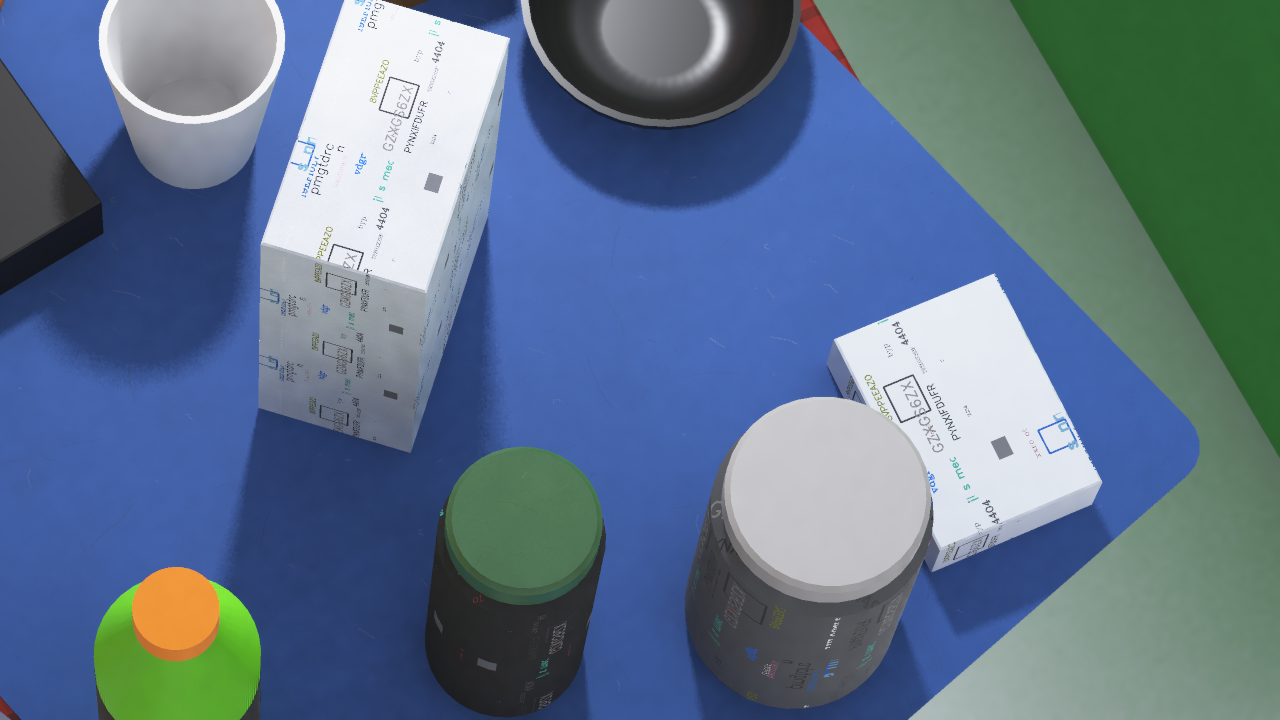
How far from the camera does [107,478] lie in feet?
6.329

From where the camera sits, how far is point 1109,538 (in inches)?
76.81

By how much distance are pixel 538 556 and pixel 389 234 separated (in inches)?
4.97

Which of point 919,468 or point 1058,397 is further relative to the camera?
point 1058,397

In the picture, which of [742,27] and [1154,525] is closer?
[742,27]

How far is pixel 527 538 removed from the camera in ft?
5.829

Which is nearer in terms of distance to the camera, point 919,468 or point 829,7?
point 919,468

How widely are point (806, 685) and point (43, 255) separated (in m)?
0.338

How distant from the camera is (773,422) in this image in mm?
1809

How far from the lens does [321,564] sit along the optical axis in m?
1.923

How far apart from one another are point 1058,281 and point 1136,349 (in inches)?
2.18

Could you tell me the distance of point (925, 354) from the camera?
6.373 feet

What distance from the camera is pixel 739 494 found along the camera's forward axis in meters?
1.799

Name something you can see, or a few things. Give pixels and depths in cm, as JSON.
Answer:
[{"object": "jar", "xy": [514, 581], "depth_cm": 177.1}]

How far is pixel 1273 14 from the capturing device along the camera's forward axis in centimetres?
241.7

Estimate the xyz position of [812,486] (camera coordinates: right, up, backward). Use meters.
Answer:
(0.061, -0.045, -1.802)

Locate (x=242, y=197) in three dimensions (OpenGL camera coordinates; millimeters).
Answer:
(-155, 63, -1974)

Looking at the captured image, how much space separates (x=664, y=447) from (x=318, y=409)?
13.5cm
